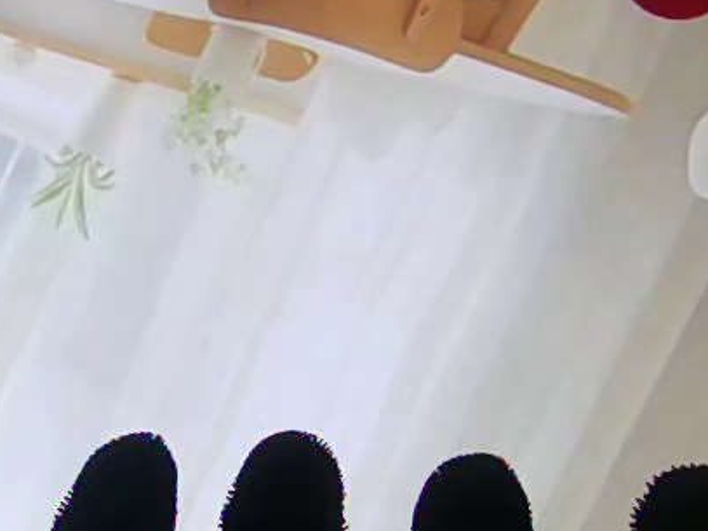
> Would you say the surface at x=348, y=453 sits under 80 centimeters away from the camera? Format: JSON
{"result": true}
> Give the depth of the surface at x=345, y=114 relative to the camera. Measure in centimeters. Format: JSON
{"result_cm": 51.7}
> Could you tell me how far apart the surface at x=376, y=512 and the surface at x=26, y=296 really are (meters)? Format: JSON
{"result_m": 0.277}
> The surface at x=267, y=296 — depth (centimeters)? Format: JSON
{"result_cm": 51.3}
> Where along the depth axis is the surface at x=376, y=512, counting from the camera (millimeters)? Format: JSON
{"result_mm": 463}
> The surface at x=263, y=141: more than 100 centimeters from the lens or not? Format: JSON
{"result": false}
